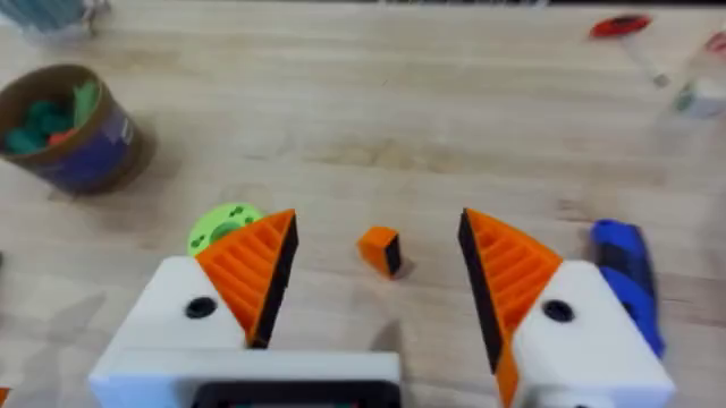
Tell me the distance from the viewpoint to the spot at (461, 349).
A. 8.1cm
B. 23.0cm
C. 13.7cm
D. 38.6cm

D

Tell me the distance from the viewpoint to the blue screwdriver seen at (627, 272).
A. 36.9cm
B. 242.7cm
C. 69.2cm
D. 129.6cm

A

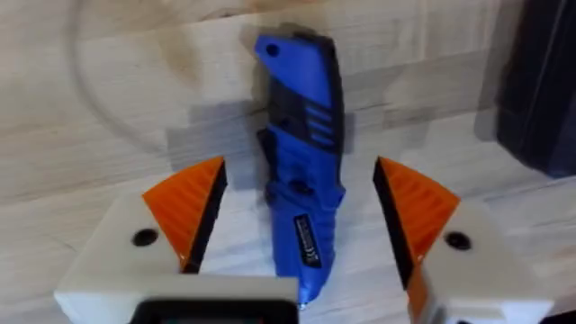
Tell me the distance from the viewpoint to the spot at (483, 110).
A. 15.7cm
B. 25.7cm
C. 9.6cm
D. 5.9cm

B

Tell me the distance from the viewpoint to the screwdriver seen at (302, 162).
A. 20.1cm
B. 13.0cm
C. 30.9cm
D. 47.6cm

A

